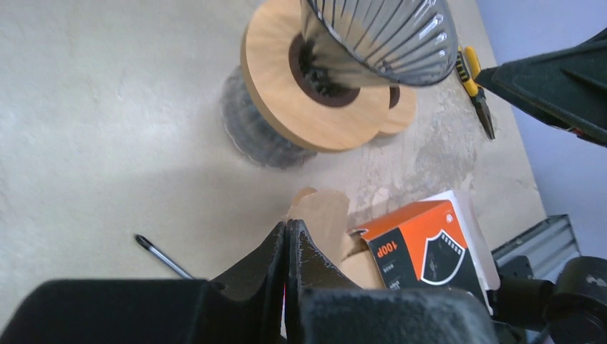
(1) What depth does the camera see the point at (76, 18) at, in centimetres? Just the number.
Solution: 23.9
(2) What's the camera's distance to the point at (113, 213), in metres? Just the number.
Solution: 0.226
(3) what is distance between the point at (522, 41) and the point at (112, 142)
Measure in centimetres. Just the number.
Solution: 71.9
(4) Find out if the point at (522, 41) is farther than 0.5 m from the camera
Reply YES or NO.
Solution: YES
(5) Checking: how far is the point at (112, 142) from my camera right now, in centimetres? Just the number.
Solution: 23.5
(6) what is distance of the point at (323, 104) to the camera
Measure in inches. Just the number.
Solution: 8.3
